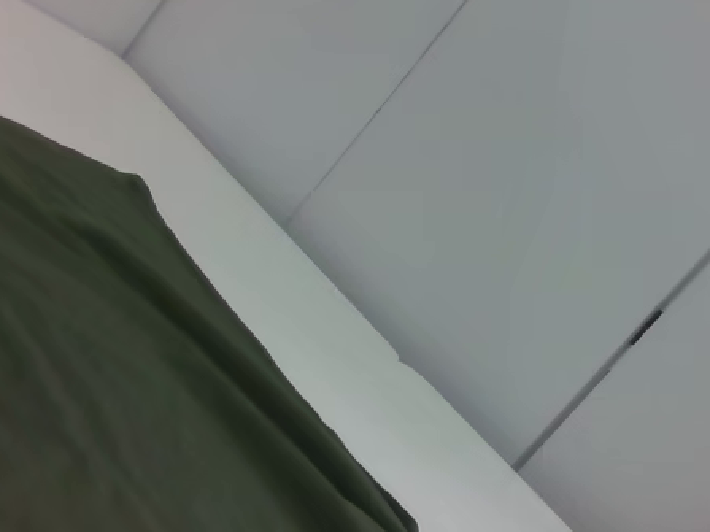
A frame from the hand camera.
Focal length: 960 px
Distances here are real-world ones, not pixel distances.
1. How far does pixel (x=413, y=286) sit from pixel (x=242, y=256)? Tell me briefly.
I'd say 21.6 centimeters.
2. Measure how much further back pixel (x=48, y=24) is relative to pixel (x=48, y=467). Tell me briefly.
Just about 69.7 centimeters.
3. which one is more distant pixel (x=242, y=256) or pixel (x=401, y=18)
Tell me briefly.
Probably pixel (x=401, y=18).
4. Pixel (x=50, y=237) is it farther from camera than pixel (x=413, y=286)?
no
5. Along the viewing direction, how far away is pixel (x=285, y=294)? Tell me briefly.
Looks like 84.1 centimeters.
6. Based on this photo, what's the distance between pixel (x=48, y=467) and pixel (x=50, y=237)? Tell me briefly.
Estimated: 21.9 centimeters.
